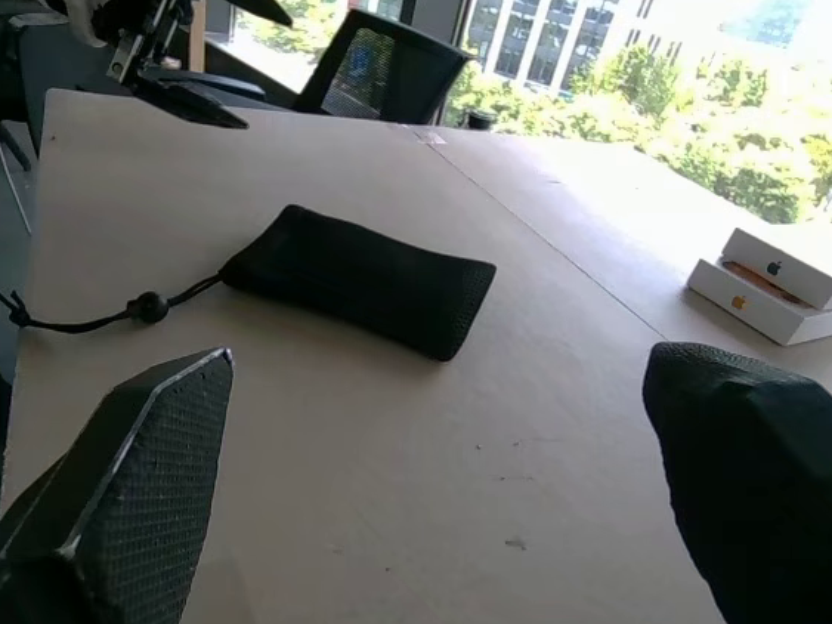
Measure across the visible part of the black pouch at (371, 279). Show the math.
Physical span ~ 14.4 cm
Edges: (257, 239), (474, 315)
Span in the image = sqrt((474 - 257)**2 + (315 - 239)**2) = 230 px
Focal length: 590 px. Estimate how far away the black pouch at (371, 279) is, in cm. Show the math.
Distance = focal length * physical span / span in the image = 590 * 14.4 / 230 = 36.9 cm
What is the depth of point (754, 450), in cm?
7.0
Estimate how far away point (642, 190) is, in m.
0.743
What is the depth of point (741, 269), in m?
0.479
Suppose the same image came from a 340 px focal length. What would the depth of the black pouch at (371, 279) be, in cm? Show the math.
Distance = focal length * physical span / span in the image = 340 * 14.4 / 230 = 21.3 cm
